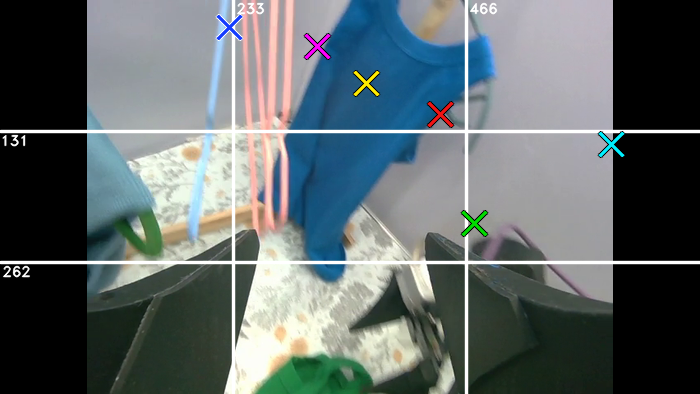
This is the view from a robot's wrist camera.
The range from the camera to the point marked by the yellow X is 48.4 cm.
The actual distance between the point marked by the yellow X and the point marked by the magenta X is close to 34.4 cm.
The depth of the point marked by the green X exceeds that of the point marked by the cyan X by 19.2 cm.
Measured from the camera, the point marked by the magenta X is 75.6 cm away.
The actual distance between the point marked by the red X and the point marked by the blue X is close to 41.4 cm.
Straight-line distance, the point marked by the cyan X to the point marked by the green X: 26.1 cm.
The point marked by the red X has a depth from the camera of 41.1 cm.
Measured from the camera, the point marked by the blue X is 56.9 cm away.
